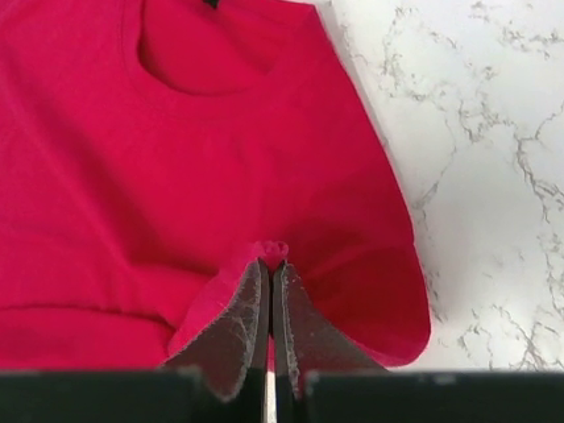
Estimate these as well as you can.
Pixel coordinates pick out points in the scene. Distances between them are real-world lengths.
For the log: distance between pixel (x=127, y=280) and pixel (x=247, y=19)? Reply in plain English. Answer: The direct distance between pixel (x=127, y=280) and pixel (x=247, y=19) works out to 17.9 cm.
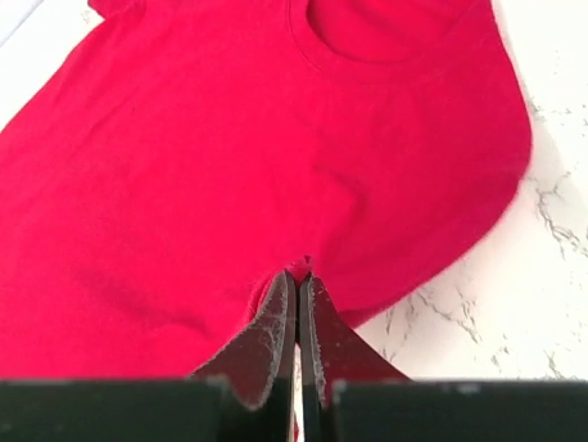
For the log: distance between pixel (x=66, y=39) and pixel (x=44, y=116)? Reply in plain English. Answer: The direct distance between pixel (x=66, y=39) and pixel (x=44, y=116) works out to 9.1 cm.
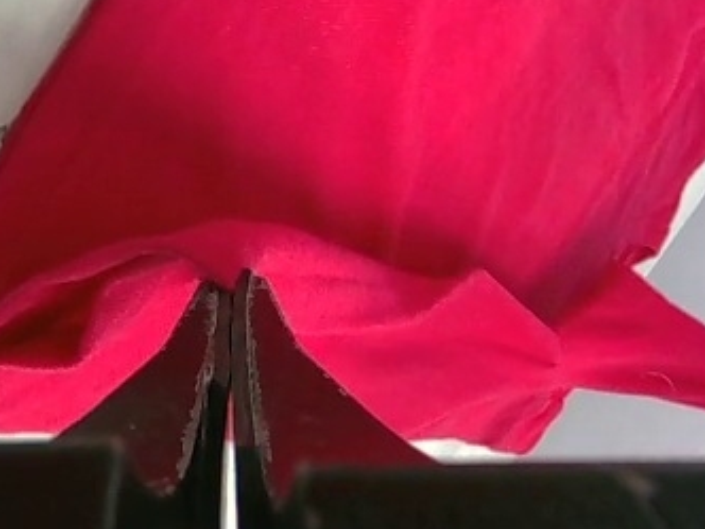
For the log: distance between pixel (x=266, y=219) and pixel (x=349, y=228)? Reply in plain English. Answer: The direct distance between pixel (x=266, y=219) and pixel (x=349, y=228) works out to 4.9 cm.
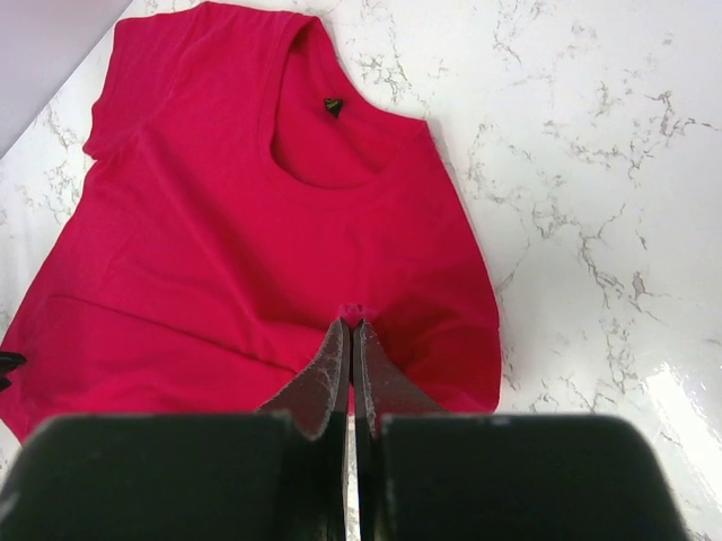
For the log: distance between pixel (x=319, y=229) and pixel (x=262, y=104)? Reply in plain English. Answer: The direct distance between pixel (x=319, y=229) and pixel (x=262, y=104) works out to 13.0 cm.
